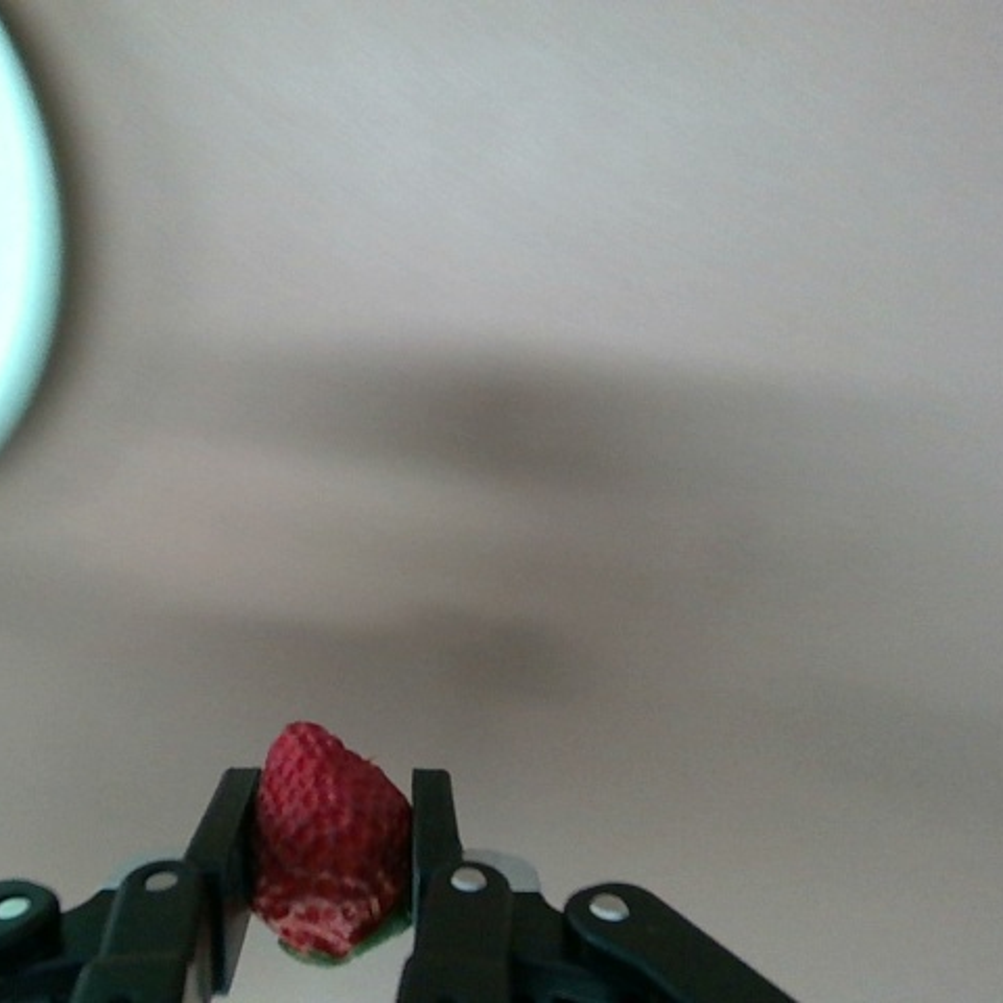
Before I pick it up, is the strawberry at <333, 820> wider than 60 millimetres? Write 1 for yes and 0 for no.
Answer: 0
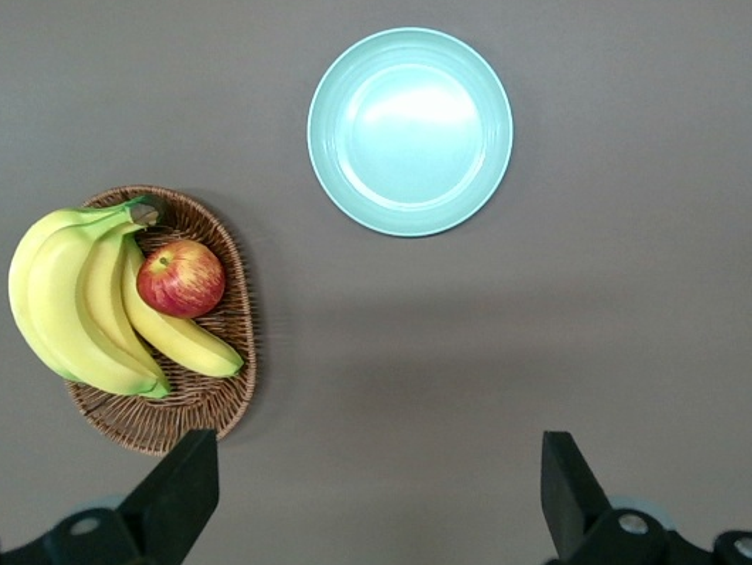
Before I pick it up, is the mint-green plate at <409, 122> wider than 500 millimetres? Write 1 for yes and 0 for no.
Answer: 0
